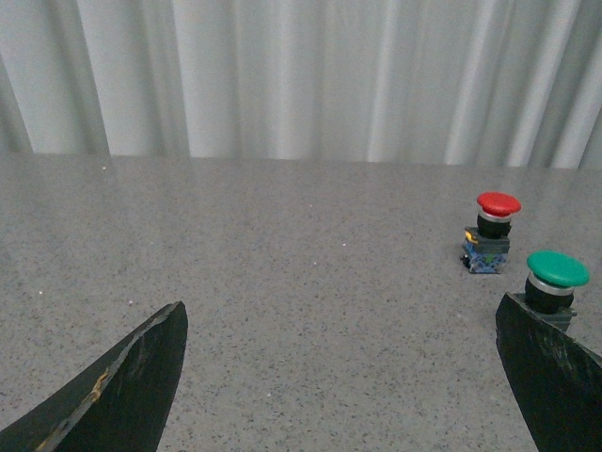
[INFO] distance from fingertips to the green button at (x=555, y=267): 233 millimetres
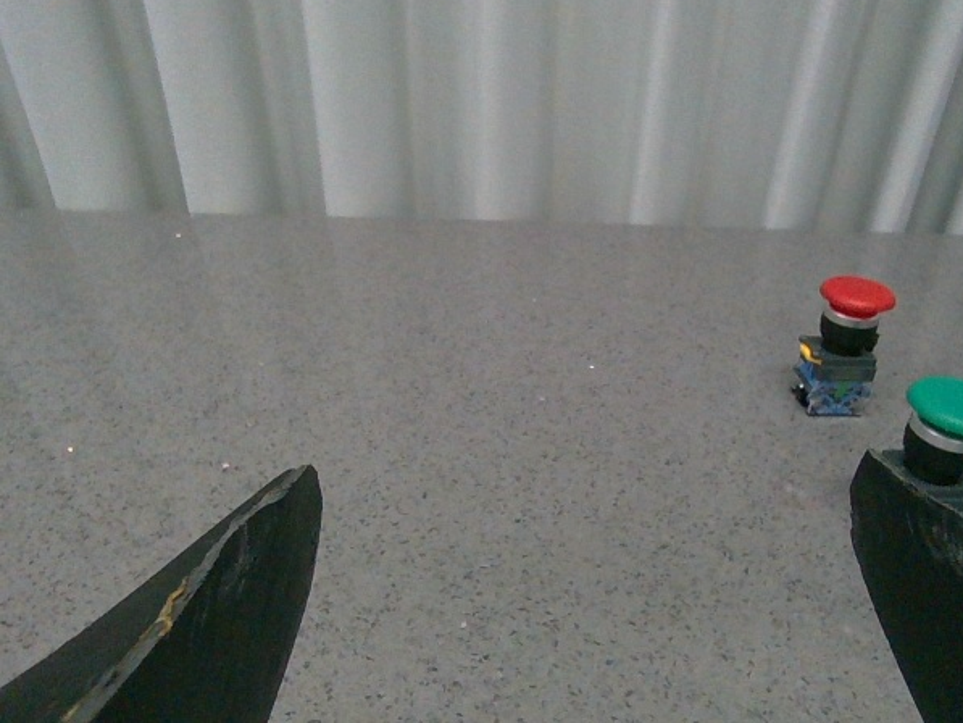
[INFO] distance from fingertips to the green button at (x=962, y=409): 233 millimetres
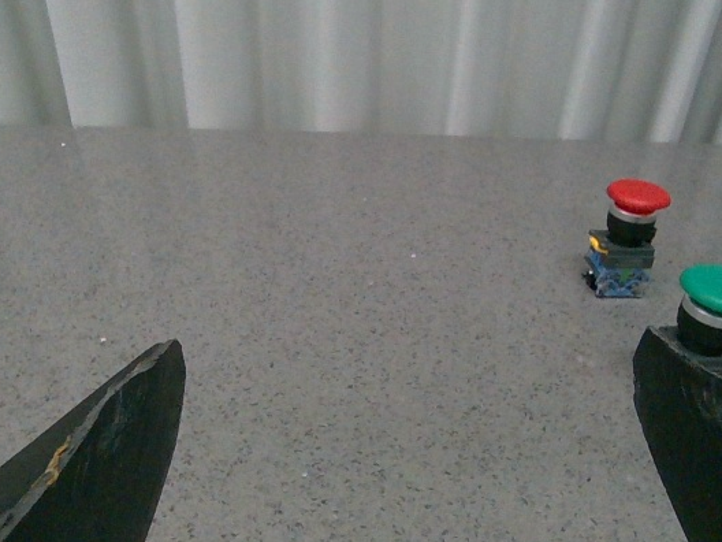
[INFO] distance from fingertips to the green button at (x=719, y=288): 233 millimetres
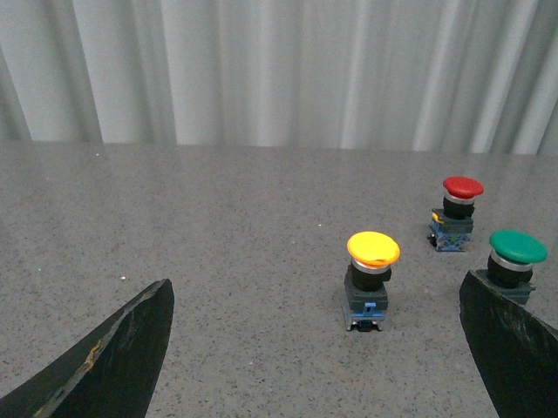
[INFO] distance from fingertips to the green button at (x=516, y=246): 234 millimetres
